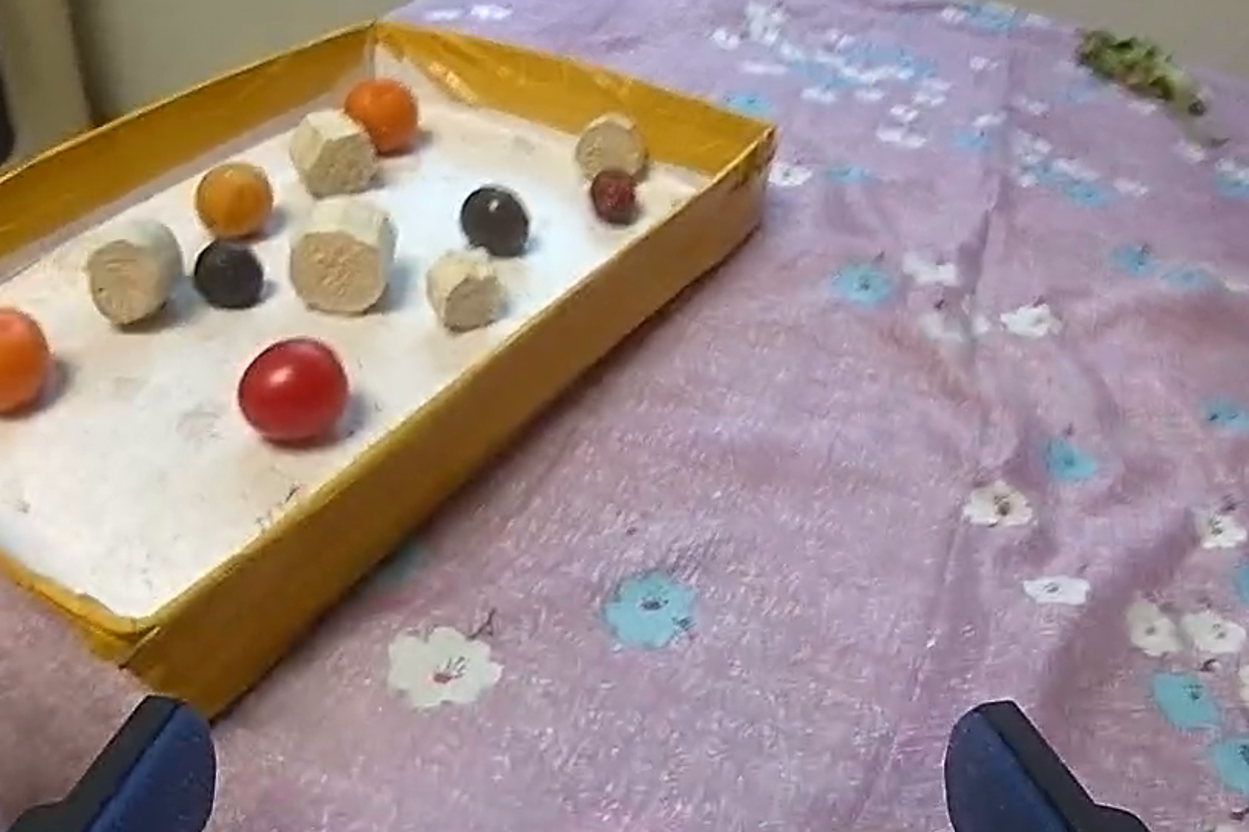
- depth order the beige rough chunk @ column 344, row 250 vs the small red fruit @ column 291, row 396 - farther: beige rough chunk
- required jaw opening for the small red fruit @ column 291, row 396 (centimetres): 3
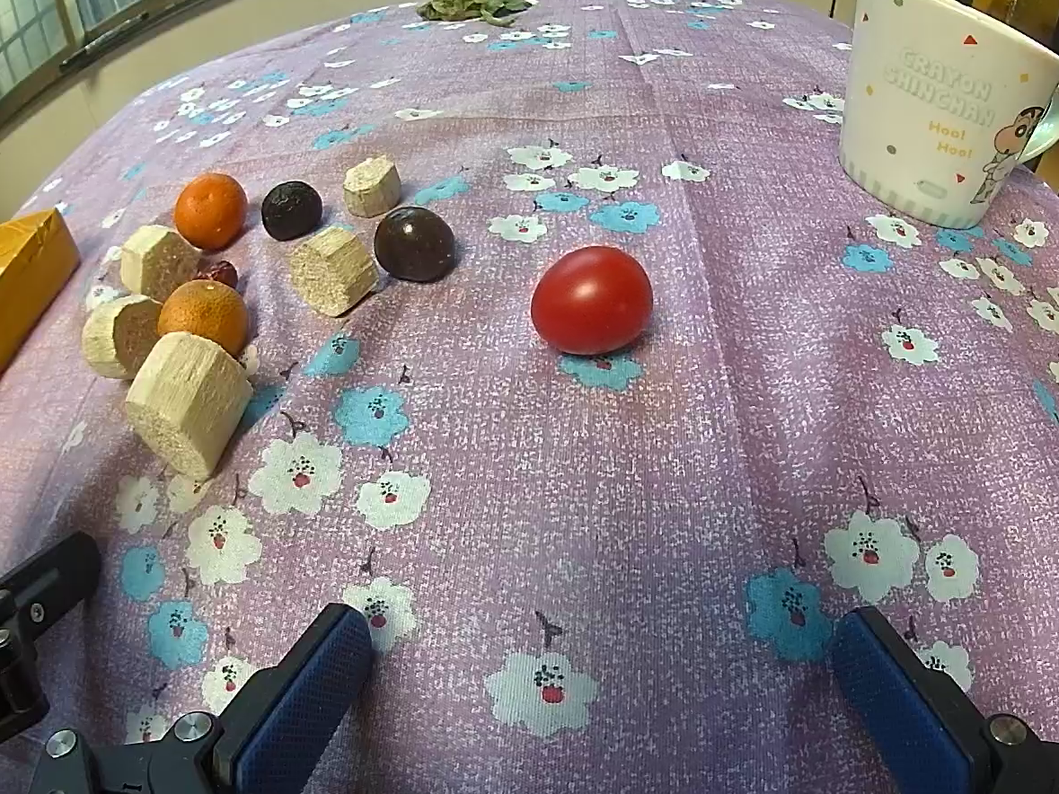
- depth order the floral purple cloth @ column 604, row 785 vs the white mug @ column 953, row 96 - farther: white mug
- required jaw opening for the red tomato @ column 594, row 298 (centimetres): 3
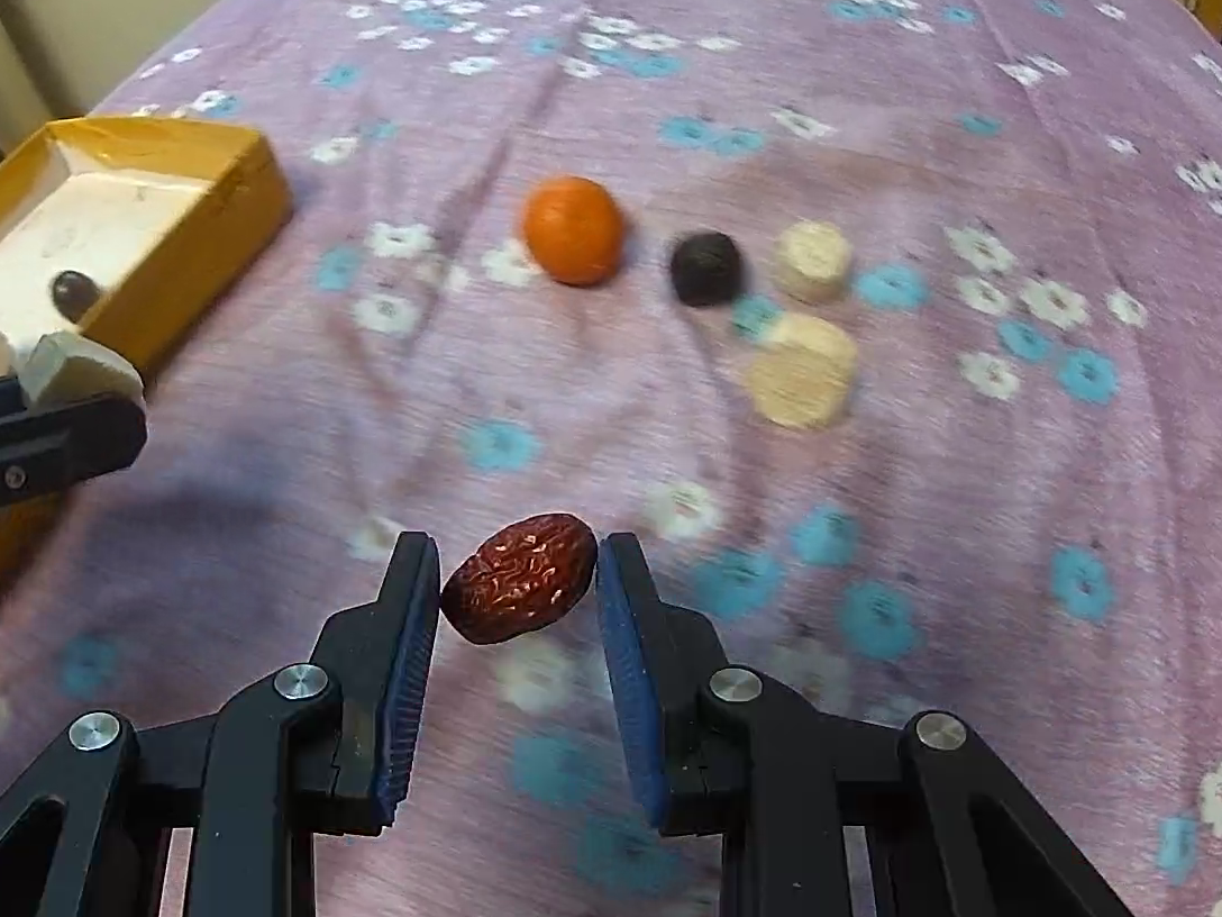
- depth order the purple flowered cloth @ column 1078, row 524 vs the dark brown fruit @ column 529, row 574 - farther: purple flowered cloth
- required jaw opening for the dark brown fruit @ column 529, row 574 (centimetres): 2
